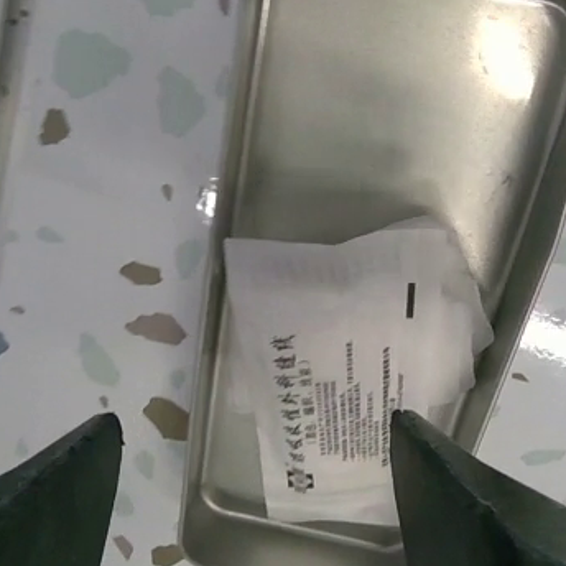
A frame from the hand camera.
Would moving the gripper 0.05 m in its pointing direction leave it still before the small steel tray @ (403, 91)? True or false? Answer: true
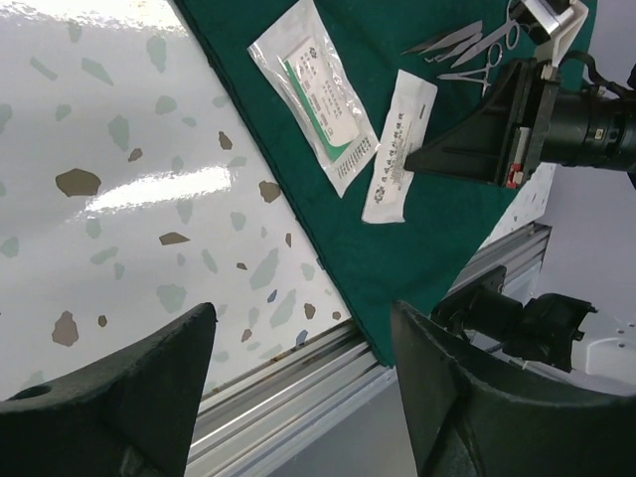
Would moving the gripper 0.18 m in its pointing direction leave it still before the scissors @ (495, 49)? True or false? Answer: true
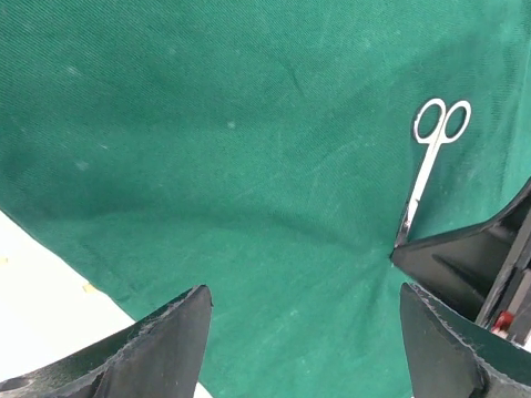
Would moving the gripper 0.09 m in its pointing direction leave it still before the scissors? True or false? Answer: true
